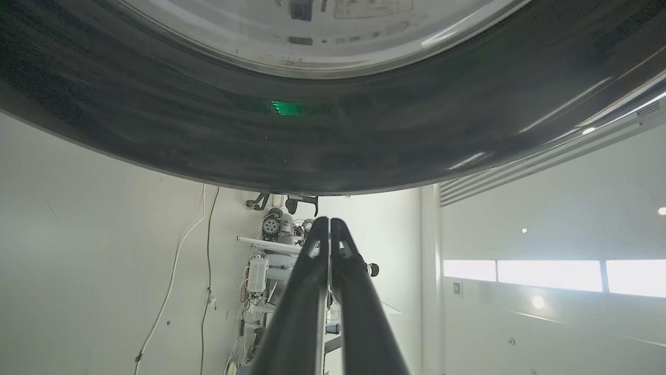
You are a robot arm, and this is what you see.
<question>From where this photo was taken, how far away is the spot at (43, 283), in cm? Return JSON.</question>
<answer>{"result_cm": 50.1}</answer>
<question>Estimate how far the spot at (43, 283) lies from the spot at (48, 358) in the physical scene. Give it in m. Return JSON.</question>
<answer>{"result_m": 0.165}</answer>
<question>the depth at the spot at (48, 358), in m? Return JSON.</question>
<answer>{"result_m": 0.504}</answer>
